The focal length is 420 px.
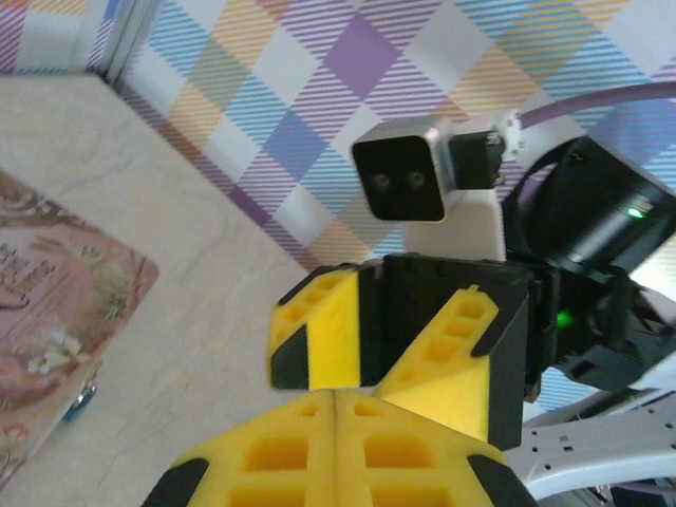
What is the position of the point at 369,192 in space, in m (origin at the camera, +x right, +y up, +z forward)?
(0.018, 0.030, 0.198)

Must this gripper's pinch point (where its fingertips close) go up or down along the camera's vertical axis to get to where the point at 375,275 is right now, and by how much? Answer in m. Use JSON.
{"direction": "up", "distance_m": 0.025}

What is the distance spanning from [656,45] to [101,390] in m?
0.732

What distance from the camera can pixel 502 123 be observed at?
0.580ft

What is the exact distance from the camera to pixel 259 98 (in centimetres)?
69.0

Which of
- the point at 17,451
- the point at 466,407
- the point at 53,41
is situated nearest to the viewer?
the point at 466,407

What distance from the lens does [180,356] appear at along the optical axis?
44.7 cm

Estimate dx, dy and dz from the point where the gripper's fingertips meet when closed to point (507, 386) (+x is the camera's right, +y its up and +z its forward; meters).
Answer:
(0.057, -0.008, 0.043)

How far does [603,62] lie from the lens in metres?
0.530

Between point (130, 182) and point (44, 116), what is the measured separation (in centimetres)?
13.7

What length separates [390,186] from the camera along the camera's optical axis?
0.189 metres

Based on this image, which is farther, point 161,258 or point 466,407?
point 161,258

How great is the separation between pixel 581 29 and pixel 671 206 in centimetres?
44.6

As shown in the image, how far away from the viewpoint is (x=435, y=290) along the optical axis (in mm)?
189

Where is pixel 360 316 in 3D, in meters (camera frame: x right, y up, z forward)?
(0.014, -0.029, 0.198)

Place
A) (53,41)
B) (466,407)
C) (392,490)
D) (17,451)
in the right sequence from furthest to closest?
1. (53,41)
2. (17,451)
3. (466,407)
4. (392,490)

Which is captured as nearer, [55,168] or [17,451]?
[17,451]

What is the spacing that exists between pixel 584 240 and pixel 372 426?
19.0 cm

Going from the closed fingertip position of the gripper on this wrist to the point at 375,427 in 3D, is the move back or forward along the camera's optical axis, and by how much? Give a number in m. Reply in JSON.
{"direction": "back", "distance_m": 0.021}

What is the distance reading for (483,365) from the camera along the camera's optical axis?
0.123 meters

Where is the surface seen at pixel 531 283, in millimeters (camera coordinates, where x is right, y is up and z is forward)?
(81, -12, 167)

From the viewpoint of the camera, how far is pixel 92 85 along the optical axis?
661 millimetres

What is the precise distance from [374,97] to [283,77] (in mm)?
153

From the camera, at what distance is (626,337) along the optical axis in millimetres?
243

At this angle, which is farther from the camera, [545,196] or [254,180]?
[254,180]

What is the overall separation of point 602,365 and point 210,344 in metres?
0.386

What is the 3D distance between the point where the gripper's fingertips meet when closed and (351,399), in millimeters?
12
